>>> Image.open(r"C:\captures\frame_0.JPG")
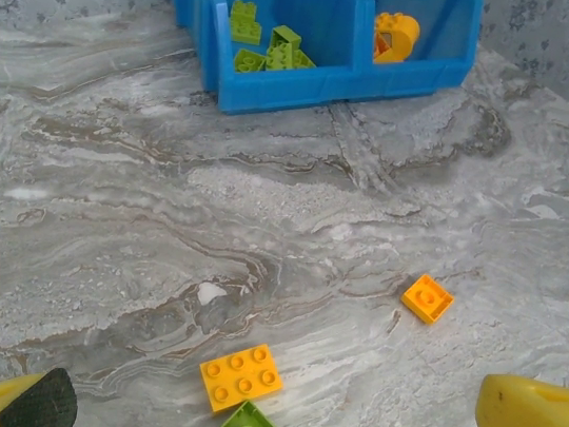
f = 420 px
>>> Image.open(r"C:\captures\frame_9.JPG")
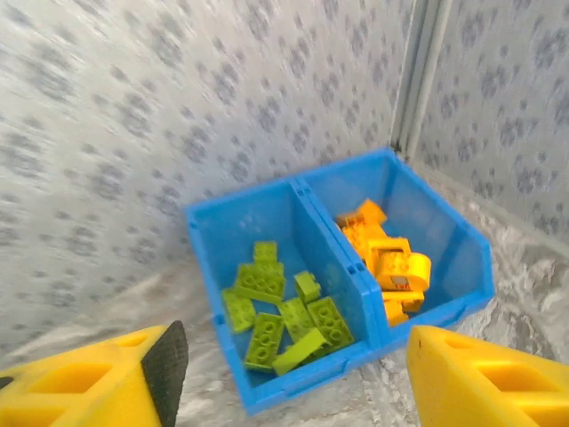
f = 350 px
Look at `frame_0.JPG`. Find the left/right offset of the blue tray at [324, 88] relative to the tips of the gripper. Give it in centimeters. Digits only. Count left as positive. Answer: -5.6
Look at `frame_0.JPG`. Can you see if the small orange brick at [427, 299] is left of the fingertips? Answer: nope
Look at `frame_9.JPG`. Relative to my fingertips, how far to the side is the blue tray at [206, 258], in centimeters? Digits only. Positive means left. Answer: +9.6
